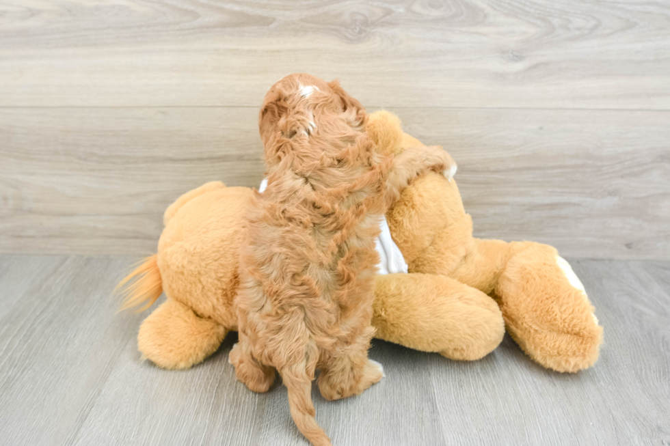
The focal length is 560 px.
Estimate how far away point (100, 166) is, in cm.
72.1
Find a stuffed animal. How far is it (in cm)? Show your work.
Position in the image: (405, 302)
Opposite edges: (124, 279), (586, 296)
Apparent size = sqrt((586 - 124)^2 + (296 - 279)^2) = 462 px
Actual size ≈ 47.0 cm
Depth = focal length * actual size / apparent size = 560 * 47.0 / 462 = 57.0 cm
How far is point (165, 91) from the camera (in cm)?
67.1
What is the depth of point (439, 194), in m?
0.556
